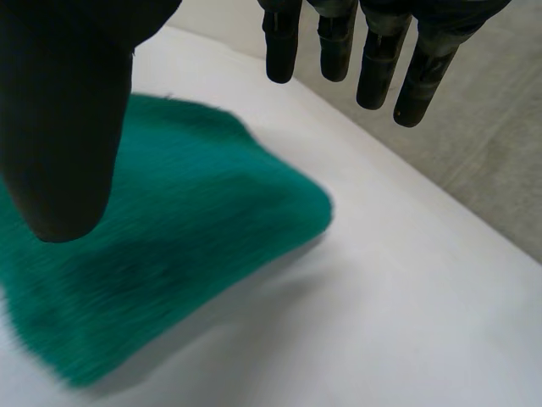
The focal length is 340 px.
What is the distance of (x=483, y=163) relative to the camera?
590 millimetres

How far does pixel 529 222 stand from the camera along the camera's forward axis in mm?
550

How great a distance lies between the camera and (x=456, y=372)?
0.775ft

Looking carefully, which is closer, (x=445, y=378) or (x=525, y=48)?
(x=445, y=378)

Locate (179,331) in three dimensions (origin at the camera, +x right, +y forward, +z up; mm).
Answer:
(-45, 169, -66)

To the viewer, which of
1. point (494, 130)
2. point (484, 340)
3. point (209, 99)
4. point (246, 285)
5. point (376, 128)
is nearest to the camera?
point (246, 285)

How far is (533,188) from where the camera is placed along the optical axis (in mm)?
543

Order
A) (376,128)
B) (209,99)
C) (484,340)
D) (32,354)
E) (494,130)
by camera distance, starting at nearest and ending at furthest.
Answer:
1. (32,354)
2. (484,340)
3. (209,99)
4. (494,130)
5. (376,128)

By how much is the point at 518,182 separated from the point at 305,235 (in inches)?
19.65

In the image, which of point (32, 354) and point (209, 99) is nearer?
point (32, 354)

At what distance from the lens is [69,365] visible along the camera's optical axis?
0.139 meters

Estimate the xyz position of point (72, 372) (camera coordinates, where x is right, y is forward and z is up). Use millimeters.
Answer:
(-81, 138, -72)

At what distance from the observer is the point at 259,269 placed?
228 mm

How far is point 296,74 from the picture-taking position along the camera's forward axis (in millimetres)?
875

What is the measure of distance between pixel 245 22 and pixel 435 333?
0.783 m

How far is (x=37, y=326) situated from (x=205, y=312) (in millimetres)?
77

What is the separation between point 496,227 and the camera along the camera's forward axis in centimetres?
58.3

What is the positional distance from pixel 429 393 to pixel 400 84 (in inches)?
24.33

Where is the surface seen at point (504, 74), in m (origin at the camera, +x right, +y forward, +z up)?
(0.400, 0.559, 0.214)

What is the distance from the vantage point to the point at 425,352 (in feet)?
0.784

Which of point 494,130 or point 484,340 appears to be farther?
point 494,130

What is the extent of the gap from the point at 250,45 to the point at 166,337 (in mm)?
829

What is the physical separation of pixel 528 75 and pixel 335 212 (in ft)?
1.488
